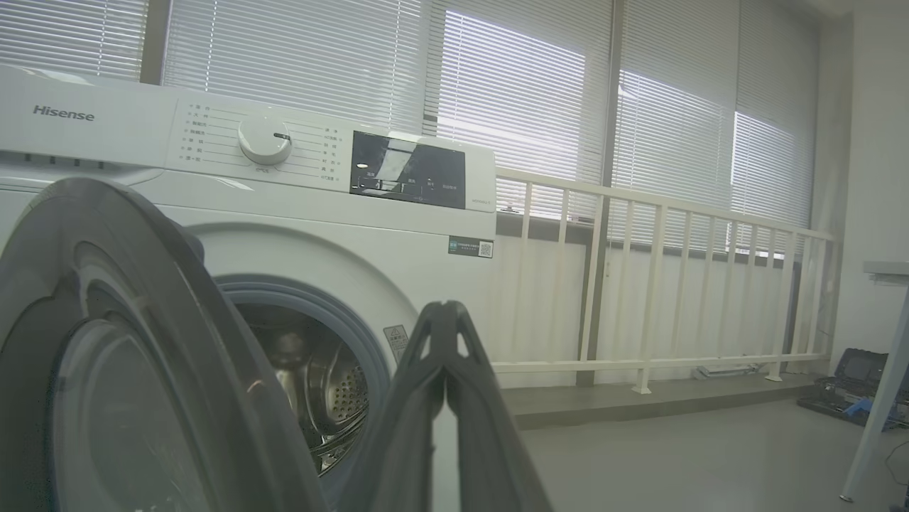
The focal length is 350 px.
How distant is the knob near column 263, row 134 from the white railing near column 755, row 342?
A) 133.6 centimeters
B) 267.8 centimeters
B) 267.8 centimeters
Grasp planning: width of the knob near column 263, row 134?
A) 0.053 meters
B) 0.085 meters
A) 0.053 meters
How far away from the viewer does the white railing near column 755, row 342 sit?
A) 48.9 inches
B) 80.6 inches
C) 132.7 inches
B) 80.6 inches
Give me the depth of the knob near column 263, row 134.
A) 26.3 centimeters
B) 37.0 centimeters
B) 37.0 centimeters
